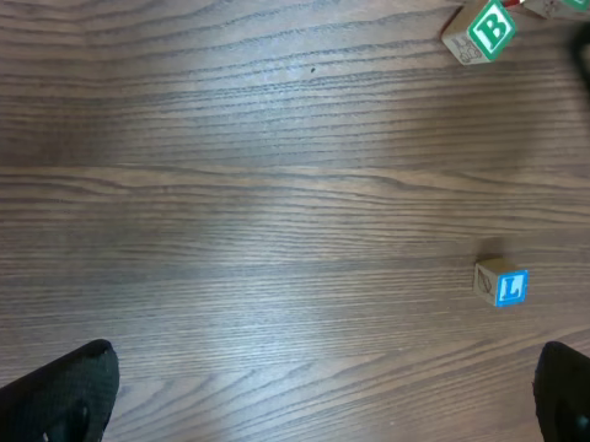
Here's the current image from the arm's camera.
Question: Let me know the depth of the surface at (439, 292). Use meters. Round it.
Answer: roughly 0.35m

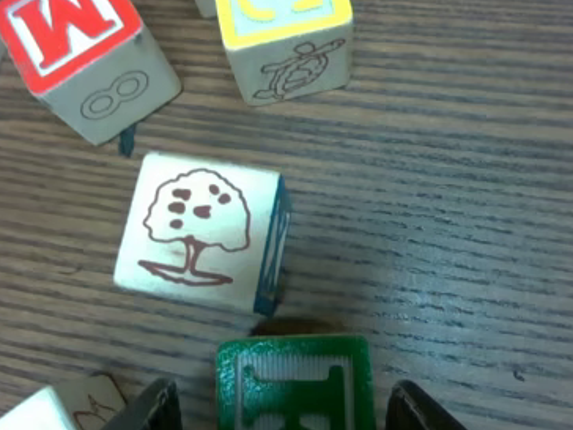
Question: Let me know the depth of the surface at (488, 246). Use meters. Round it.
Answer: roughly 0.13m

